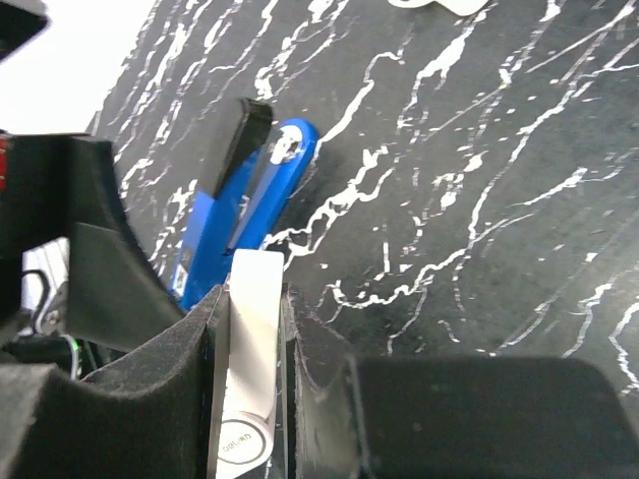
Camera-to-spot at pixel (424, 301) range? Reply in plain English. Estimated at 232 millimetres.
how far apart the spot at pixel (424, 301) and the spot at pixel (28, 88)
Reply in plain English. 516 millimetres or so.
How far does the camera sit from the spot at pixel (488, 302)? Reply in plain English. 215 millimetres, roughly.
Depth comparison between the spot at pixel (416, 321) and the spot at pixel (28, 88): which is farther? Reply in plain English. The spot at pixel (28, 88) is the farther one.
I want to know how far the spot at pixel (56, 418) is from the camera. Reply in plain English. Close to 37 millimetres.
